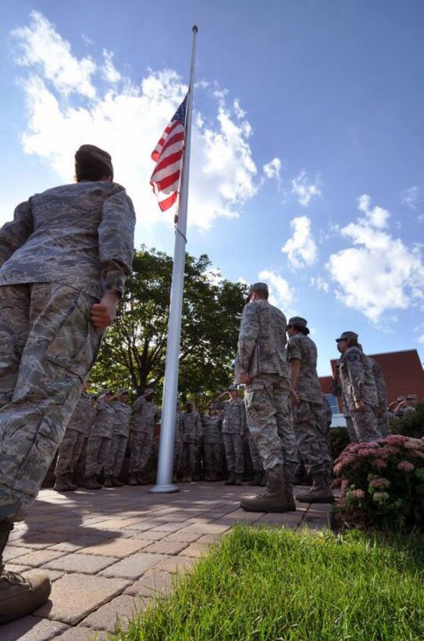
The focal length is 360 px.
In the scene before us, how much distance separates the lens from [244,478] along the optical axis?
9.81 m

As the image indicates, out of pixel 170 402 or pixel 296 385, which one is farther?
pixel 170 402

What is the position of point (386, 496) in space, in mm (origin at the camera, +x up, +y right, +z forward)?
(-1117, 1105, 2275)

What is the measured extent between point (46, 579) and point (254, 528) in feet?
4.30

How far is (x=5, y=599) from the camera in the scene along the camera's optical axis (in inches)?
50.6

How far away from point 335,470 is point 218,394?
1527 centimetres

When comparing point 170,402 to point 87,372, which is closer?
point 87,372

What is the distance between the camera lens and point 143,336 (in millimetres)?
16438

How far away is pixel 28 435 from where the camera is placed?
1396mm

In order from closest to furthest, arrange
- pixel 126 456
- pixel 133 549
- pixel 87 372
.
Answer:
pixel 87 372 < pixel 133 549 < pixel 126 456

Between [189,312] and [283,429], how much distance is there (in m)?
13.0

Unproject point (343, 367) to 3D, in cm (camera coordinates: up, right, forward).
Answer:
(-75, 207, 566)

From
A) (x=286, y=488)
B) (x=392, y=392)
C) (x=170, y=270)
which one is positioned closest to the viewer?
(x=286, y=488)

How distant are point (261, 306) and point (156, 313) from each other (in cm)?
1271

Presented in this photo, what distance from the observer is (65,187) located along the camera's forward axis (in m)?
2.05

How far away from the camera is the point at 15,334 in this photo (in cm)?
165

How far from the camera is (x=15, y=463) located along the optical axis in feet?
4.40

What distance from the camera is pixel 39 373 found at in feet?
4.91

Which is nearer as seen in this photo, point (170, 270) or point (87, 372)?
point (87, 372)

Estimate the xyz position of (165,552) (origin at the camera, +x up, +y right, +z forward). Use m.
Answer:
(-1.30, -0.26, 2.01)

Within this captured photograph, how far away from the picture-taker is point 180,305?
674 cm

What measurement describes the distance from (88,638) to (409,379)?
3121 centimetres

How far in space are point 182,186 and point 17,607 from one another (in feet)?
24.5
